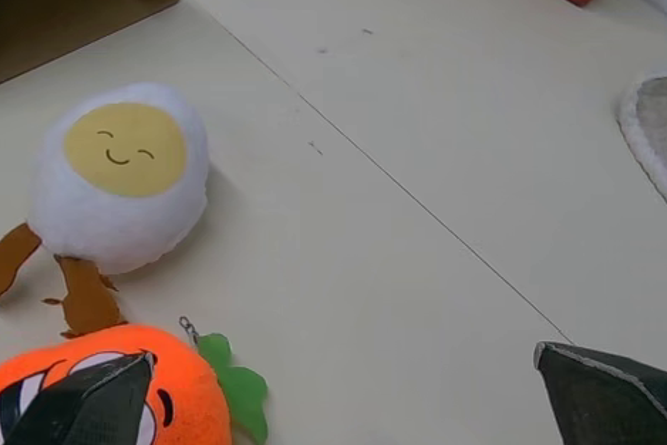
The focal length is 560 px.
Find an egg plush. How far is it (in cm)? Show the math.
Pixel: (118, 194)
Edge pixels: (37, 168), (171, 249)
Size in the image = sqrt((171 - 37)**2 + (249 - 168)**2) = 157 px
Real size ~ 6.0 cm
Depth = focal length * real size / size in the image = 560 * 6.0 / 157 = 21.4 cm
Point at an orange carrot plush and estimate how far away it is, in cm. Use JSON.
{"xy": [196, 393], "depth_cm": 17.6}
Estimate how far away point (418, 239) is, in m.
0.299
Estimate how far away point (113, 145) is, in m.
0.223
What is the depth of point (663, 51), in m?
0.466
